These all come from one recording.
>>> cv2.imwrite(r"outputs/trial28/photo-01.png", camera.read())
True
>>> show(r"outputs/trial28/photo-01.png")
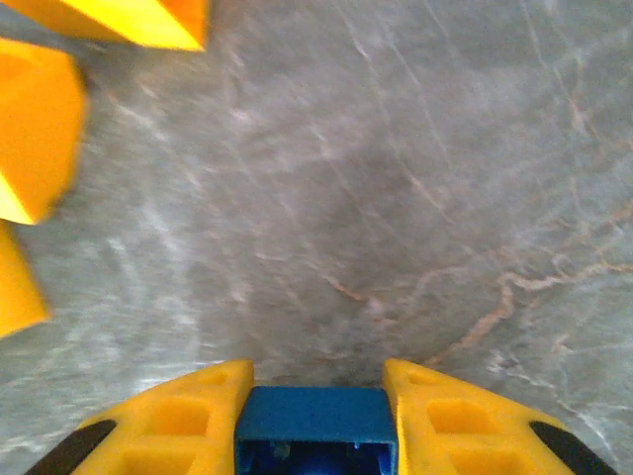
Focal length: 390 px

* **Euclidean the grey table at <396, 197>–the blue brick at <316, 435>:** 2 in
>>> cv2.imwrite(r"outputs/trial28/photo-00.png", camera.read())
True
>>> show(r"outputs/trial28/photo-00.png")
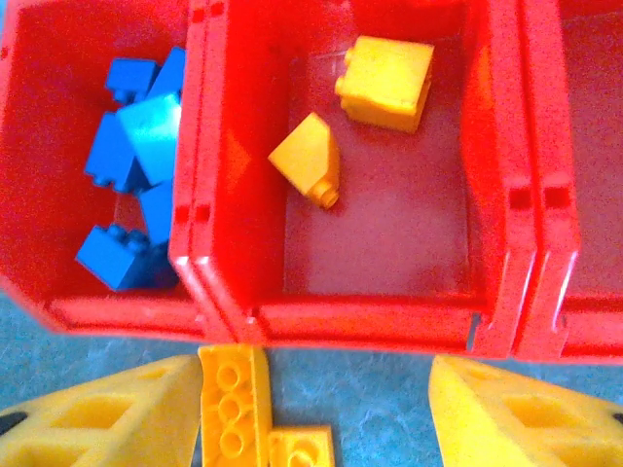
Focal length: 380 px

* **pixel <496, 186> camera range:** 5 in
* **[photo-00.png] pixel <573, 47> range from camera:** 8 in
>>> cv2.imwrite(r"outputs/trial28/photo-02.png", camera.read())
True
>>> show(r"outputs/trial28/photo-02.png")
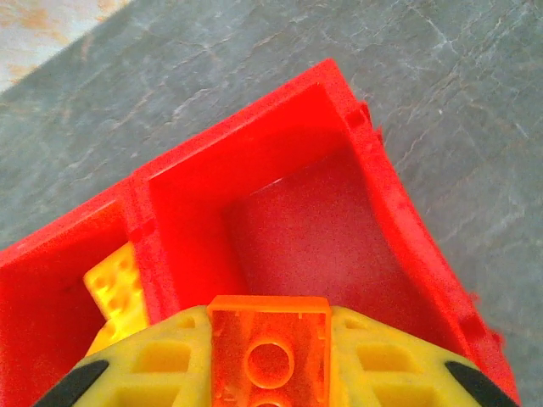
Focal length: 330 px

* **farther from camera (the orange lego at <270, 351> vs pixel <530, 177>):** pixel <530, 177>
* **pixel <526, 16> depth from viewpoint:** 8 in
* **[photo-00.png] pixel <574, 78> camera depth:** 8 in
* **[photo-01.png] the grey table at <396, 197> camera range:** 4 in
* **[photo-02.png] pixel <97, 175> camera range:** 12 in
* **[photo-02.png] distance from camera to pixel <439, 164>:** 8 in
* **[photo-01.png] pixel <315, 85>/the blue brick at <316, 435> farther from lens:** pixel <315, 85>
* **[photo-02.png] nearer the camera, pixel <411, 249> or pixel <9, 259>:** pixel <411, 249>
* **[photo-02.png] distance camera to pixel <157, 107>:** 11 in
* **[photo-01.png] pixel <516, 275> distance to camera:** 4 in
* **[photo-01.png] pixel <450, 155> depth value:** 4 in
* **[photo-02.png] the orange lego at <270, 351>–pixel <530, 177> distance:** 7 in
